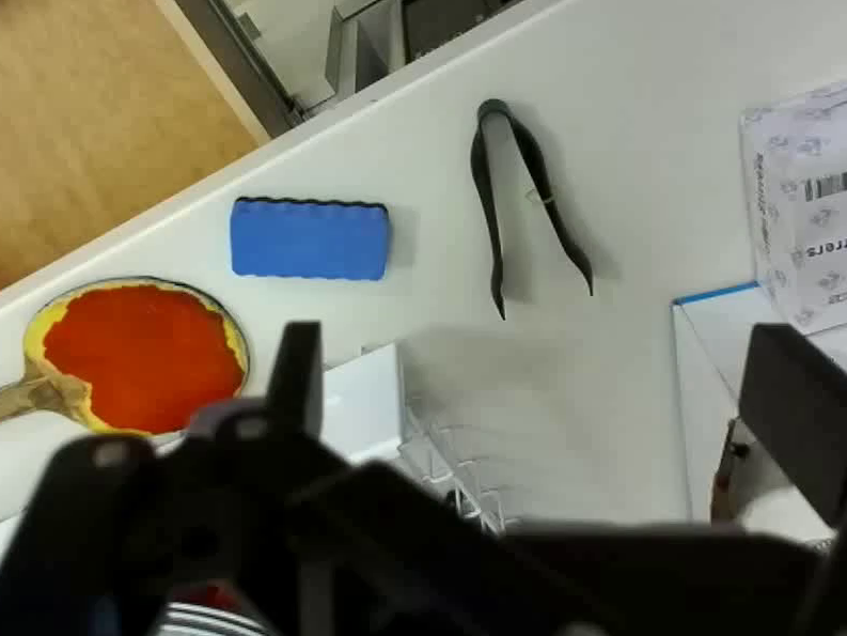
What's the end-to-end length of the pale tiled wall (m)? Not in view.
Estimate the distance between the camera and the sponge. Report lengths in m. 0.525 m.
